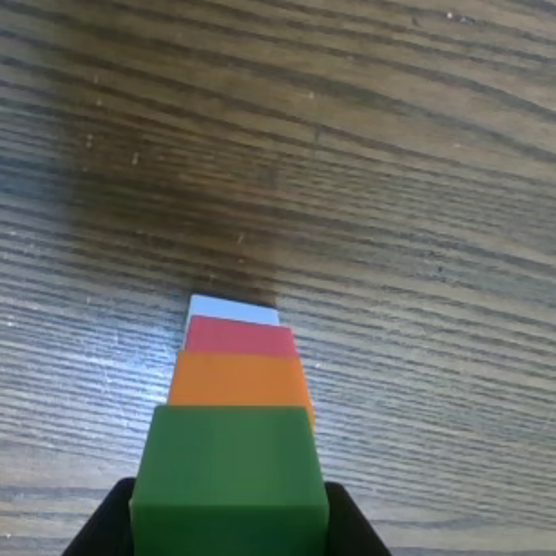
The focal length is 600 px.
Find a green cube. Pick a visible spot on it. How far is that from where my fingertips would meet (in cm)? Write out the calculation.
Where the fingertips would meet: pixel (227, 514), depth: about 9.9 cm
Green cube: pixel (230, 504), depth: about 8.0 cm
Ahead = object depth - fingertip depth = 8.0 - 9.9 = -1.9 cm
Right of the fingertips: about 0.0 cm
Down from the fingertips: about -0.7 cm
Distance = sqrt(ahead^2 + right^2 + down^2) = sqrt((-1.9)^2 + 0.0^2 + (-0.7)^2) = 2.0 cm
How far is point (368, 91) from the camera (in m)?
0.154
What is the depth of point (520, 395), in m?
0.186
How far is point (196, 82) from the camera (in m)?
0.153
